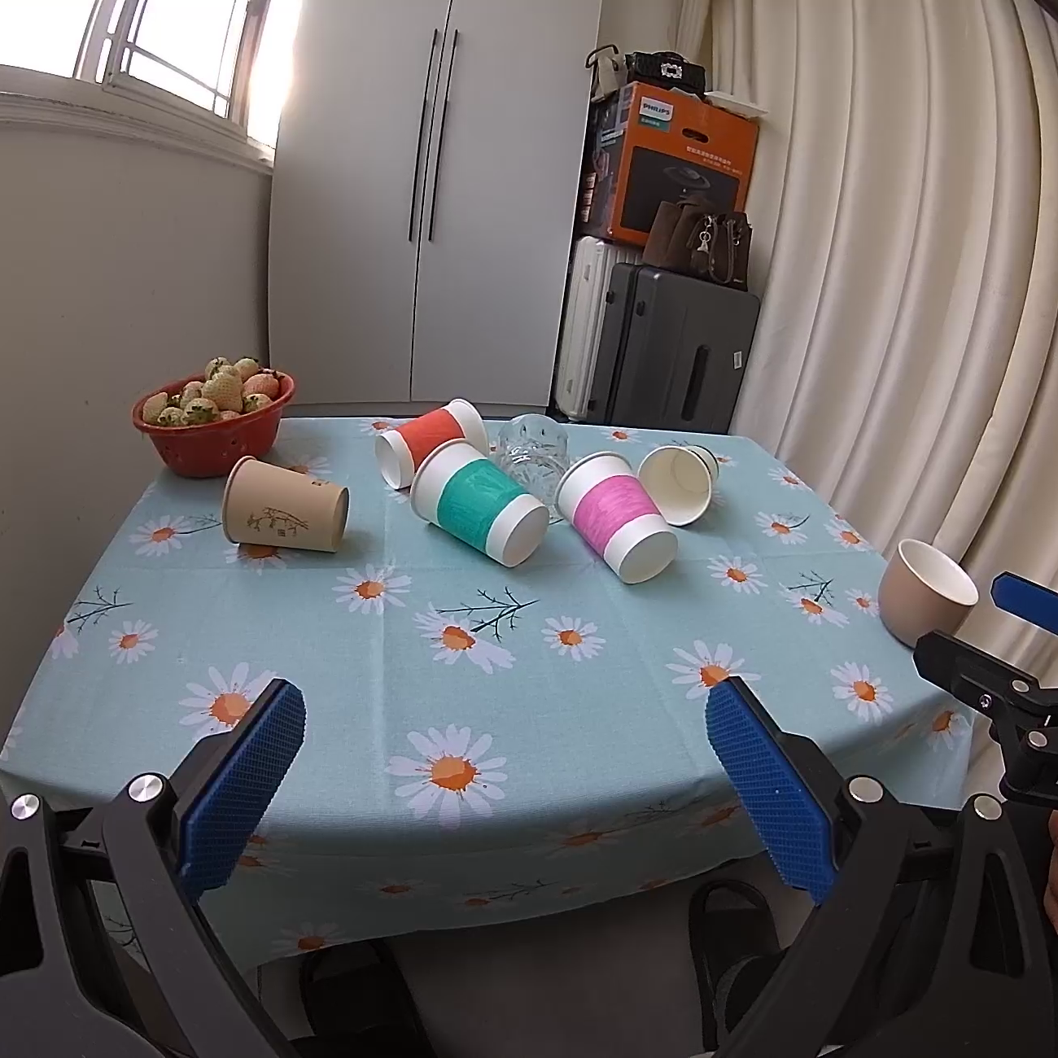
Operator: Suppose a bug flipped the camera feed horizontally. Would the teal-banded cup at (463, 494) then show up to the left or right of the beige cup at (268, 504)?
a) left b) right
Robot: a)
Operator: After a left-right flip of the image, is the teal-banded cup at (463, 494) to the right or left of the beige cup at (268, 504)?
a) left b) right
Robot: a)
